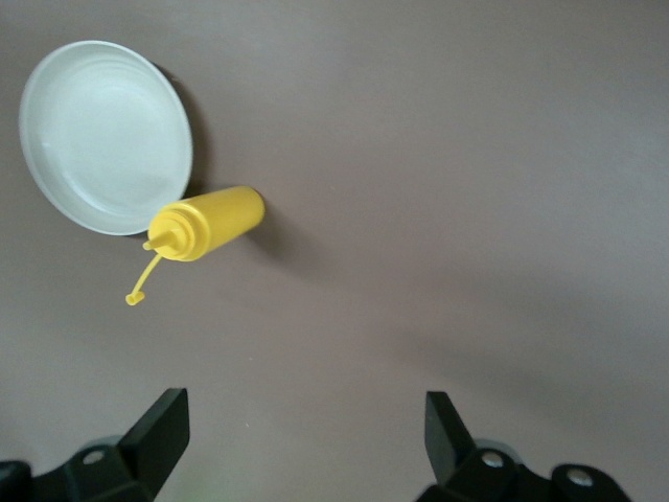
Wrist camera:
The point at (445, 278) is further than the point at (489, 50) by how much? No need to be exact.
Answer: 2 inches
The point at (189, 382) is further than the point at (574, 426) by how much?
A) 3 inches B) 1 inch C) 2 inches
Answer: A) 3 inches
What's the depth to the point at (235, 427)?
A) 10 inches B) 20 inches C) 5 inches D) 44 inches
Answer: B) 20 inches
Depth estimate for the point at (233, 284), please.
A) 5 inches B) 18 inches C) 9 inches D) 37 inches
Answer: B) 18 inches
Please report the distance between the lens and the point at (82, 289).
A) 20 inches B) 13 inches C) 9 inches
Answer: A) 20 inches
